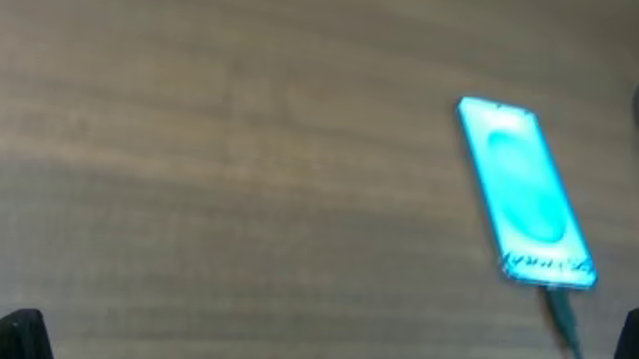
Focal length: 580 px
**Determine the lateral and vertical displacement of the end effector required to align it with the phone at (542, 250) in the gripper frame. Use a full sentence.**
The alignment correction needed for the phone at (542, 250) in gripper coordinates is 12.6 cm to the right and 14.9 cm down.

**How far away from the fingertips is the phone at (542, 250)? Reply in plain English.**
Straight-line range from the fingertips to the phone at (542, 250): 29.4 cm.

